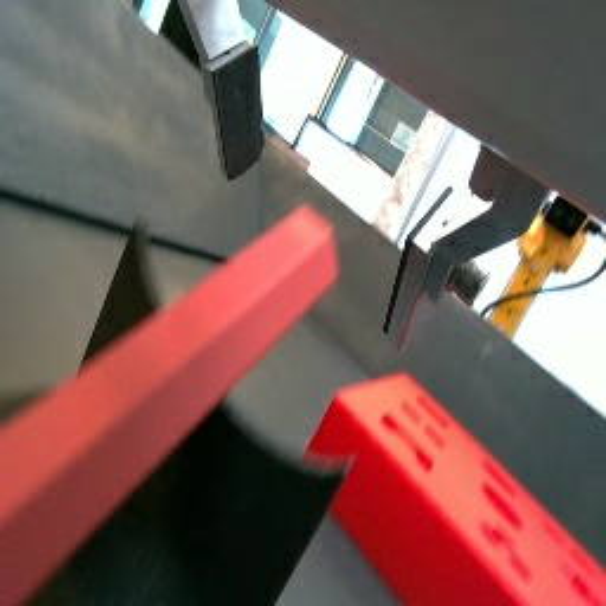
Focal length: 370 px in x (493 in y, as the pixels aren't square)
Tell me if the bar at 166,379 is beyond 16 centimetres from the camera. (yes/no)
no
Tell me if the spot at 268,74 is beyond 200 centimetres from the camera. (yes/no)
yes
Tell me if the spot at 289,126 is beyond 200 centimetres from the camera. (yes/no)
yes
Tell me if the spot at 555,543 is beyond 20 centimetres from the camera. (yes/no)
yes
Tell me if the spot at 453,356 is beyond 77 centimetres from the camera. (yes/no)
no
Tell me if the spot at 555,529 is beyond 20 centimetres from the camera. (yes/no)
yes
